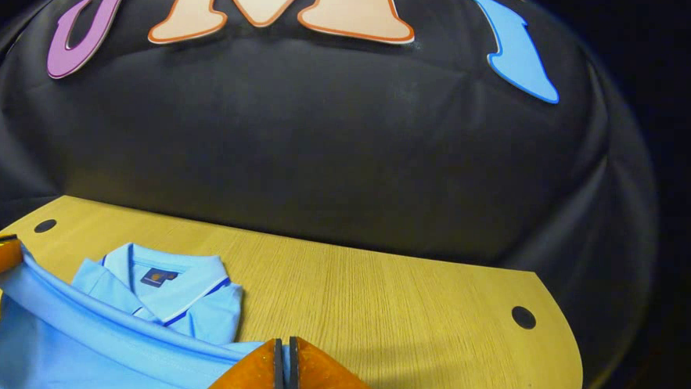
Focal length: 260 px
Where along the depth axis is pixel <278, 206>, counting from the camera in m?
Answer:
0.339 metres
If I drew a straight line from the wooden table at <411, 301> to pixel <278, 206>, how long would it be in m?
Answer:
0.229 metres
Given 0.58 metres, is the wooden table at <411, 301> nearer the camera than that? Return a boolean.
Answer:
true
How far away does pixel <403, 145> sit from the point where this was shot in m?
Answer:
0.310 metres
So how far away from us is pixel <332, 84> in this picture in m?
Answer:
0.277 metres
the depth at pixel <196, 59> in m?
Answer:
0.244 metres
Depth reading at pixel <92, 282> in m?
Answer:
0.150 metres
